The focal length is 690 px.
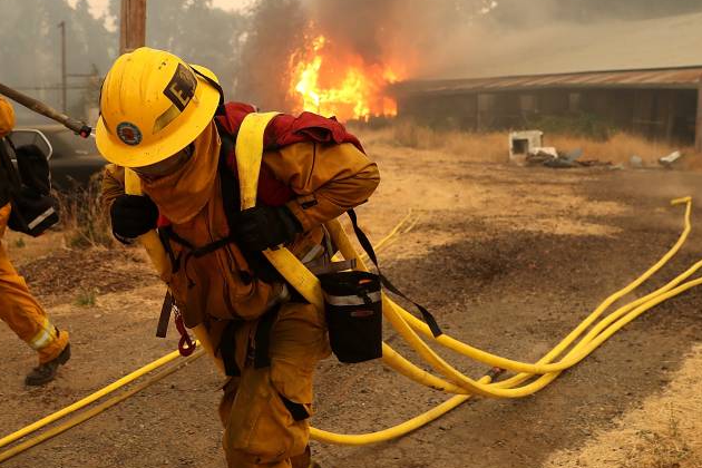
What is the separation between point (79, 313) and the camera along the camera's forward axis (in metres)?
5.45

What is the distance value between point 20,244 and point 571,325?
6.35m

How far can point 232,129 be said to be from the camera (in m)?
2.35

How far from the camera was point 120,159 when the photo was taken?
200cm

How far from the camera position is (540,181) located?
44.2 feet

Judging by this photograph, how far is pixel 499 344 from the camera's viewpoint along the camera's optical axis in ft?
16.0

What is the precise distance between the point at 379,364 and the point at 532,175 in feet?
35.5

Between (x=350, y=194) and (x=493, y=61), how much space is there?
3044 centimetres

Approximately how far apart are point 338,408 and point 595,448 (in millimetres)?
1315

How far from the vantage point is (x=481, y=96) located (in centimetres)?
2571

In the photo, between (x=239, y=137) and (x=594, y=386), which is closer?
(x=239, y=137)

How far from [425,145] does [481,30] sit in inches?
1115

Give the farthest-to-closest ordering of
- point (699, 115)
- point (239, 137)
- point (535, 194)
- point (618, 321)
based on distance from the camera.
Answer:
point (699, 115) > point (535, 194) > point (618, 321) > point (239, 137)

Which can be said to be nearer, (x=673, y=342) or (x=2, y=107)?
(x=2, y=107)

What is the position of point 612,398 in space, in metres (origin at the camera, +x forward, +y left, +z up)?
(4.00, -1.46, -0.92)

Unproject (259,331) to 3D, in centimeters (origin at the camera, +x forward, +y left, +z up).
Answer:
(235, 32, -33)

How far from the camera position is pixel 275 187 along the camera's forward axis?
2318mm

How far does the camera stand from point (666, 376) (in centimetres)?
426

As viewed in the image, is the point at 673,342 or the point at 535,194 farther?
the point at 535,194

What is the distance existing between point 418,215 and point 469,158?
9271mm

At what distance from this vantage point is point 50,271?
647 cm

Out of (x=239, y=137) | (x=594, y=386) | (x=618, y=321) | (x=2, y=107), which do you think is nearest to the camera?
(x=239, y=137)

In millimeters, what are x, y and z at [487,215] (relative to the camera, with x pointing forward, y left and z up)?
(9558, -1853, 255)
